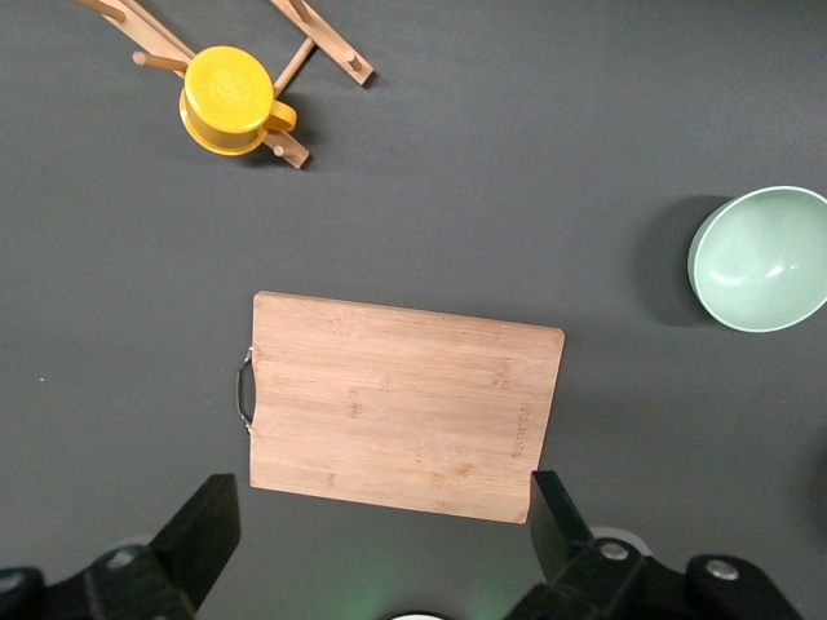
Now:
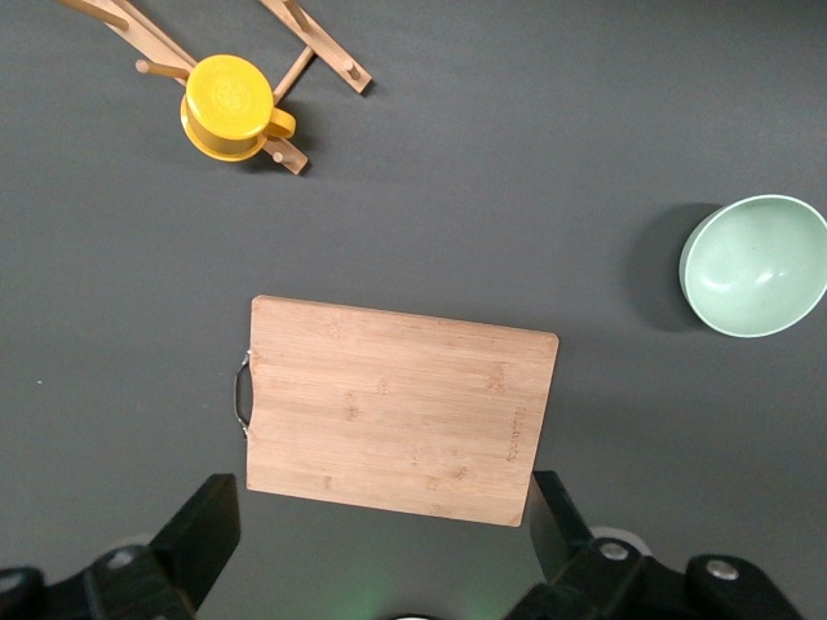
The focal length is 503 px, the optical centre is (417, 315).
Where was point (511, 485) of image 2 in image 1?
[516, 482]
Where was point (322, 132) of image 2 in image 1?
[323, 125]
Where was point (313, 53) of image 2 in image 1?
[314, 44]
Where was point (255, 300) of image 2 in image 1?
[257, 296]
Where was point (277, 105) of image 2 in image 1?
[277, 97]
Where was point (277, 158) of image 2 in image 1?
[278, 151]
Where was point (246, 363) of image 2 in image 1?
[248, 360]
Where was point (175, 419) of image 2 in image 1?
[177, 416]
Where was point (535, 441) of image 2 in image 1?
[541, 437]
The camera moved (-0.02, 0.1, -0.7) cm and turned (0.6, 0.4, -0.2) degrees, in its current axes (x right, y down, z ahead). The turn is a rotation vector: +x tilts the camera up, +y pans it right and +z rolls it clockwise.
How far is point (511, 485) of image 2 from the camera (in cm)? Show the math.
Same point in image 1: (516, 482)
Lens distortion: small
With the camera's turn undone = (516, 482) rotated by (-0.6, -0.4, 0.2) degrees = (512, 488)
Disparity in y = 488 - 485 = 3 px, too small to triangulate
Depth by eye ≈ 57.9 cm
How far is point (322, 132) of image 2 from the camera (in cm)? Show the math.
Same point in image 1: (323, 125)
Lens distortion: small
With the camera's turn undone = (323, 125) rotated by (-0.6, -0.4, 0.2) degrees = (320, 130)
Disparity in x = 320 - 322 = -2 px, too small to triangulate
Depth by eye ≈ 50.3 cm
